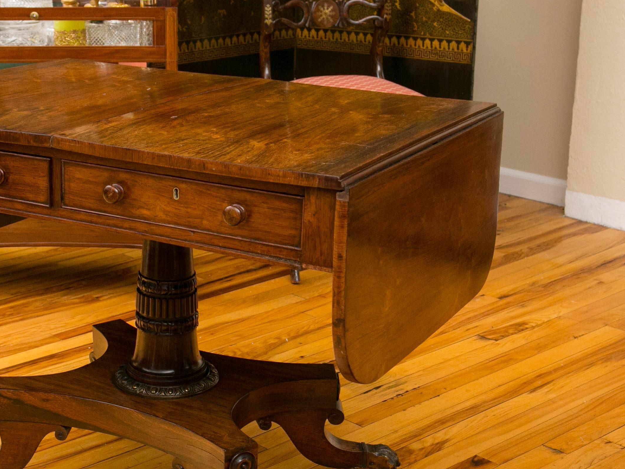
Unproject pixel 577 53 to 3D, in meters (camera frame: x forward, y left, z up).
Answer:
(4.32, -0.98, 0.67)

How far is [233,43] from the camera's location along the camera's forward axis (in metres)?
5.09

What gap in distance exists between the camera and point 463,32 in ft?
15.1

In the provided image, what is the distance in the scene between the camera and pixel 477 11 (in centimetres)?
459

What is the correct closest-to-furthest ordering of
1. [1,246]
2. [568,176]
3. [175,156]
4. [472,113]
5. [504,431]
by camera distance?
[175,156], [472,113], [504,431], [1,246], [568,176]

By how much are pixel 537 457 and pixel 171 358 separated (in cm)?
86

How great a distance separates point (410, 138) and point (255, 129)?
0.26m

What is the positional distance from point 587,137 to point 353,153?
8.70ft

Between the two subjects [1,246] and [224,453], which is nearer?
[224,453]

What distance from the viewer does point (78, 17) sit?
3162 mm

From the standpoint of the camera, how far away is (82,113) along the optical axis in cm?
199

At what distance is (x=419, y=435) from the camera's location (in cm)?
258

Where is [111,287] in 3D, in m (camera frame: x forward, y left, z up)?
(3.43, 0.62, -0.16)

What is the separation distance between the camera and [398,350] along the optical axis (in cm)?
187

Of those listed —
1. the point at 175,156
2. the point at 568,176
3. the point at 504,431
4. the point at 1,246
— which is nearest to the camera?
the point at 175,156

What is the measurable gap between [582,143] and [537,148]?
0.34 meters

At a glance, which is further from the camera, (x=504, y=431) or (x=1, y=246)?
(x=1, y=246)

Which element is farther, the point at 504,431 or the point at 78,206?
the point at 504,431

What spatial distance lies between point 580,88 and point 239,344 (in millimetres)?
1861

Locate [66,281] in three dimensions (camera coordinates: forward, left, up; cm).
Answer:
(348, 77, -15)

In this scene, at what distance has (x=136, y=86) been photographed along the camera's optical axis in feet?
7.47

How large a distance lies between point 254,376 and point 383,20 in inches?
97.4

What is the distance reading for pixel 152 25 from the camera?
321 cm
